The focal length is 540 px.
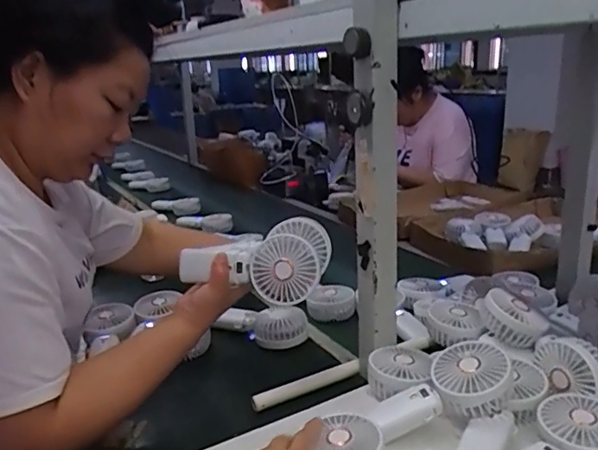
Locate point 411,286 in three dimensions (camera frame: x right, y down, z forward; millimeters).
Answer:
(221, 119, 1053)

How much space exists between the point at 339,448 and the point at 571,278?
2.084 feet

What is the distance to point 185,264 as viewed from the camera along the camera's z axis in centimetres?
71.2

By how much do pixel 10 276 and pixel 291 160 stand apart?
1788 millimetres

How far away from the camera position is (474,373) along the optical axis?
2.003ft

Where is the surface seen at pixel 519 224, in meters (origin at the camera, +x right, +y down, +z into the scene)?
(0.575, -0.001, 1.402)

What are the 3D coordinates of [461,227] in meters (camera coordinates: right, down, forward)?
(0.432, 0.006, 1.427)

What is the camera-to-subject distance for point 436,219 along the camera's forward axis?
5.085ft

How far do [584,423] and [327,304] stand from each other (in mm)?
473

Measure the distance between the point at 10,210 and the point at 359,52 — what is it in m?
0.43

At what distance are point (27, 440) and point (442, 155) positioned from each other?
76.40 inches

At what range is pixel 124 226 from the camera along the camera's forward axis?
954 millimetres

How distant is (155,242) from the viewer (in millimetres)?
974

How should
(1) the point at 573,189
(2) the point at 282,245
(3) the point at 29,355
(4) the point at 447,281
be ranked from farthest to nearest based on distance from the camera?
(4) the point at 447,281, (1) the point at 573,189, (2) the point at 282,245, (3) the point at 29,355

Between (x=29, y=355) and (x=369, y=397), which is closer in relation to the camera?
(x=29, y=355)

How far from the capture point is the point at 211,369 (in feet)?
2.89

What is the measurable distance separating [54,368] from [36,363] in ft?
0.07

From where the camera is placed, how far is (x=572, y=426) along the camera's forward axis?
57.7cm

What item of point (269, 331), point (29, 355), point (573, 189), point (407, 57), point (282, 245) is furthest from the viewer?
point (407, 57)

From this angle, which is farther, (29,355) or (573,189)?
(573,189)

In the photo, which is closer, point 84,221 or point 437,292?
point 84,221

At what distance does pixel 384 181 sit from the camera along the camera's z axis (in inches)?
26.53

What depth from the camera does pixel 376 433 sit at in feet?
1.83
